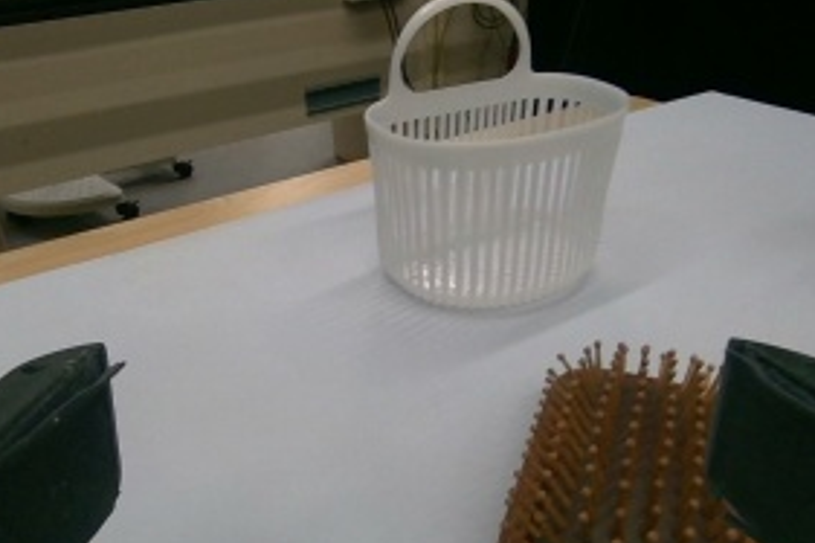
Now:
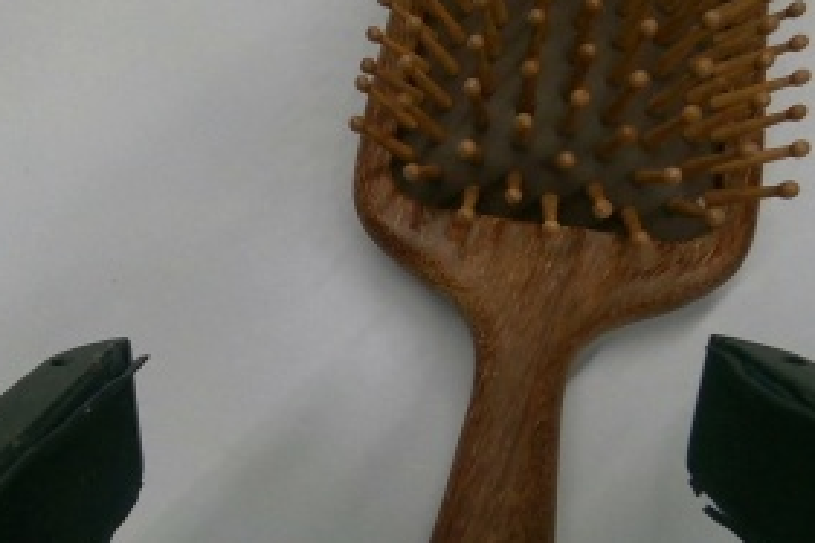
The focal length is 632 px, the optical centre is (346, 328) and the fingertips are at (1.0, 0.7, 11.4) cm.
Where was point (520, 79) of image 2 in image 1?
[613, 519]
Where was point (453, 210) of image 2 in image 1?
out of view
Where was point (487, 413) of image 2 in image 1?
out of view
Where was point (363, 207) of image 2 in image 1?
out of view
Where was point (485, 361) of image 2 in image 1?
out of view
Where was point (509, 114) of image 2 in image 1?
[605, 540]
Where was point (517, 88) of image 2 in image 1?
[611, 524]
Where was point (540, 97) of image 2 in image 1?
[627, 534]
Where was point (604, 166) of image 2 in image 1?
out of view
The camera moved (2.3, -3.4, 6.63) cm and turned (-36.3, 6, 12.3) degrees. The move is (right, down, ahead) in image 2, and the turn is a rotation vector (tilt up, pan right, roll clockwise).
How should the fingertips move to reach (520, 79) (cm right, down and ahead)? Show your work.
In image 1: (613, 519)
Lens distortion: small
With the camera's turn undone = (613, 519) rotated by (36.3, -6, -12.3) degrees = (536, 51)
Shift in y = 51 - 79 = -28 px
Pixels from centre = 51 - 328 = -277 px
Depth = (focal length × move down - pixels from centre × move ahead) / shift = (632 × (-3.4) - (-277) × 6.63) / (-28) = (-2148.8 - (-1836.51)) / (-28) = -312.29 / (-28) = 11.2 cm
Right of the camera = (x - centre x) × depth / focal length = (520 - 346) × 11.2 / 632 = 3.1 cm
Down from the camera = (y - centre y) × depth / focal length = (79 - 328) × 11.2 / 632 = -4.4 cm
From the fingertips = (right, down, depth) - fingertips = (3.1, -4.4, 11.2) - (1.0, 0.7, 11.4) = (2.1, -5.1, -0.2) cm
Would the fingertips close on that exact spot? no
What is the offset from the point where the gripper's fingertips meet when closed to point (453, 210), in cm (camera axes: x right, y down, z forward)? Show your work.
In image 1: out of view, so can't triangulate
Estimated depth ≈ 12.7 cm
Right of the camera = (x - centre x) × depth / focal length = (453 - 346) × 12.7 / 632 = 2.2 cm
Down from the camera = (y - centre y) × depth / focal length = (210 - 328) × 12.7 / 632 = -2.4 cm
From the fingertips = (right, down, depth) - fingertips = (2.2, -2.4, 12.7) - (1.0, 0.7, 11.4) = (1.2, -3.1, 1.3) cm
Would the fingertips close on that exact spot? no
